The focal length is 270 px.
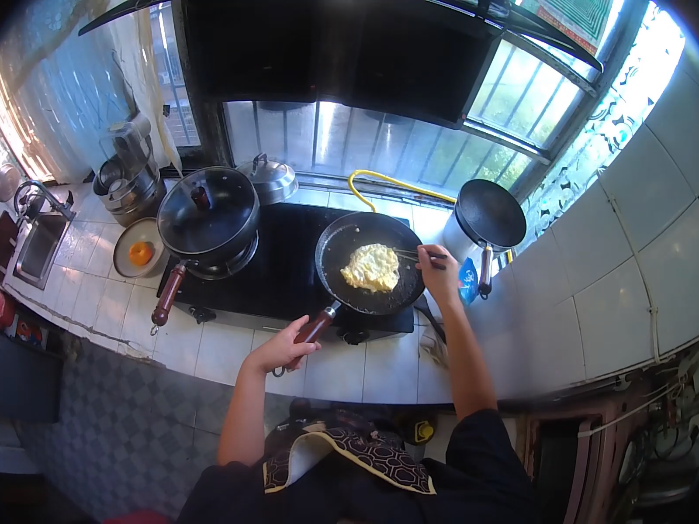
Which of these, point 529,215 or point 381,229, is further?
point 529,215

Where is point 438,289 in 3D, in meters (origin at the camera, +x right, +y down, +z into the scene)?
(0.157, 0.048, 0.456)

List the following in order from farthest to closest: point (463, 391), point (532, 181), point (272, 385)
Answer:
point (532, 181) > point (272, 385) > point (463, 391)

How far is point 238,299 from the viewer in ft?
2.255

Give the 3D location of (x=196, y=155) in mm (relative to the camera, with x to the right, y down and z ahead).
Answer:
(-579, -411, 848)

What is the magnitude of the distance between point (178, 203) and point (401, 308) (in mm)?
697

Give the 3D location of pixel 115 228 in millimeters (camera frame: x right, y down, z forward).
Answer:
(-924, -141, 758)

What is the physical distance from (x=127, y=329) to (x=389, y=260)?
2.713 ft

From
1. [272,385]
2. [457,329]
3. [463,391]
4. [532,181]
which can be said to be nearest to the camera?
[463,391]

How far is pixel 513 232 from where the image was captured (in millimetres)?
735

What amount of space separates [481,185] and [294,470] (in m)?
0.942

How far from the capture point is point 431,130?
2.624ft

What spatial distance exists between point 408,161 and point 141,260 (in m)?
0.957

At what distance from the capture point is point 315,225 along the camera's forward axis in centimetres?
76.7

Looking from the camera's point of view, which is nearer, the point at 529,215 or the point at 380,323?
the point at 380,323

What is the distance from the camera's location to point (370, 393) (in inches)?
25.13

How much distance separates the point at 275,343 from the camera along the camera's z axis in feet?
1.420

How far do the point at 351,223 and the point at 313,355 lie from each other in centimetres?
37.1

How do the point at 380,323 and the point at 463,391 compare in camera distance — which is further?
the point at 380,323

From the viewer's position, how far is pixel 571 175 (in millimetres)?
610

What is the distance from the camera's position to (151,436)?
93.7cm

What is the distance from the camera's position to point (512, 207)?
2.501 ft

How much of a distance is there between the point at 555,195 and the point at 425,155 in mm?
489
